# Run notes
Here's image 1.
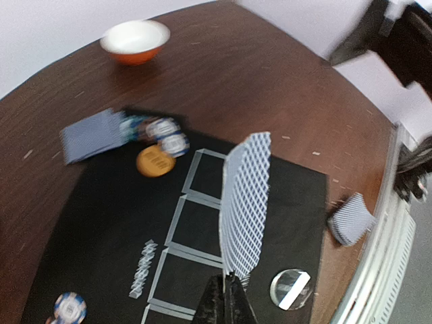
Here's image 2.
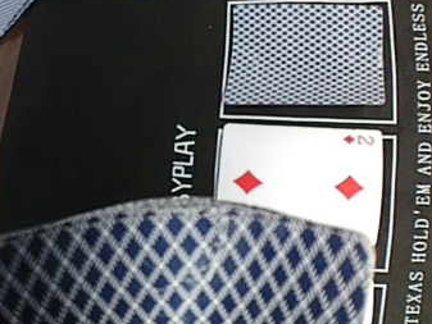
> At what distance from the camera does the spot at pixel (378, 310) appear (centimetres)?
20.5
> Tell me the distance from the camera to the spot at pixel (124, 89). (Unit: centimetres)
25.0
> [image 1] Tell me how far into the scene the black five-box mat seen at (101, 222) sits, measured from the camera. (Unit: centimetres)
26.3
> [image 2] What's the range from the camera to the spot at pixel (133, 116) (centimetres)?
24.7
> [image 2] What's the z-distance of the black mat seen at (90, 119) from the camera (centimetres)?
25.3
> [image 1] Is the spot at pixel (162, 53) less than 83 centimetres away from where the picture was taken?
yes
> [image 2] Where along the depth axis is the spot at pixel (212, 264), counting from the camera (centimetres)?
5.6
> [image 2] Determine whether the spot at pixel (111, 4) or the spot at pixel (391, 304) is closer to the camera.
spot at pixel (391, 304)
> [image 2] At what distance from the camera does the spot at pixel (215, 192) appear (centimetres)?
23.0
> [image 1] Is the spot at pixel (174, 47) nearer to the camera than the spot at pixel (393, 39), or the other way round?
spot at pixel (393, 39)
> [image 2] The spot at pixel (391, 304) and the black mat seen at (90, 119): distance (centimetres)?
20.1
